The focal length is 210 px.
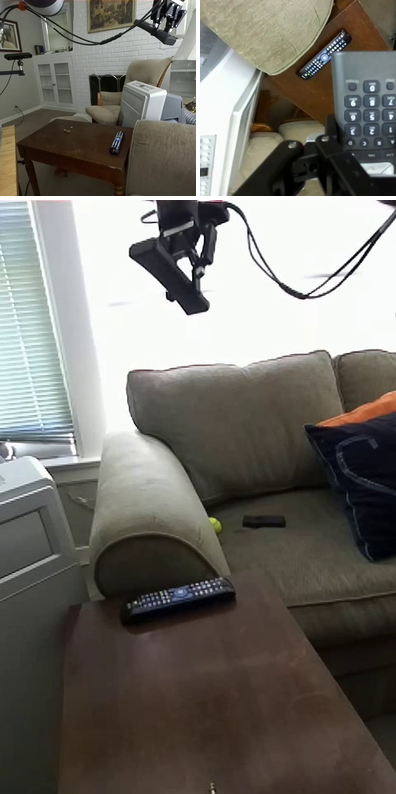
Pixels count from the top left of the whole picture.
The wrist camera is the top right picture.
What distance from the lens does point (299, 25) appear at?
0.524 m

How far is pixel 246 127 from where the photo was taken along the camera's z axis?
27.91 inches

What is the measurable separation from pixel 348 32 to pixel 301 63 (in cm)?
17.7

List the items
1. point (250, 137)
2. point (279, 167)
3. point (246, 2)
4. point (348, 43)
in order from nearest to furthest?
1. point (279, 167)
2. point (246, 2)
3. point (348, 43)
4. point (250, 137)

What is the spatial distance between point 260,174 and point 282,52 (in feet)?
1.547

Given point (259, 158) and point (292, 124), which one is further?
point (292, 124)

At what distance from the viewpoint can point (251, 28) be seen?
0.499 m

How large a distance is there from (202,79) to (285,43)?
0.224 metres

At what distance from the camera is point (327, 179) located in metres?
0.103

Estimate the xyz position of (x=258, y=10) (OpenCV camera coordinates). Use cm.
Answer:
(-8.2, -18.7, 47.8)

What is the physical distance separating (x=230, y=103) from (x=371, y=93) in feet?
1.489

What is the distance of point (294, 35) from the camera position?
1.733ft

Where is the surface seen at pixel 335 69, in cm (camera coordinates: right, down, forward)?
(2.5, -1.9, 14.2)

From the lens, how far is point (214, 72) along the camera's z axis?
604 mm

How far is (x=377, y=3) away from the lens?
1.128 meters

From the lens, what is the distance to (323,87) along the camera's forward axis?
2.521 feet

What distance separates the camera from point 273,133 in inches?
45.13

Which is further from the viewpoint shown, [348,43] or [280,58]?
[348,43]

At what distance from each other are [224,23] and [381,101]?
1.455 ft

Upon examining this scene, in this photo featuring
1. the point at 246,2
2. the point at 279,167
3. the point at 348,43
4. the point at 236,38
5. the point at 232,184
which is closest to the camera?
the point at 279,167

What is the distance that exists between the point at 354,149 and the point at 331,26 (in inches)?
21.73

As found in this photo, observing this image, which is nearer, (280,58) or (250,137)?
(280,58)

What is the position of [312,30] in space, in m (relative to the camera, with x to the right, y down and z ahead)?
(0.038, -0.176, 0.558)
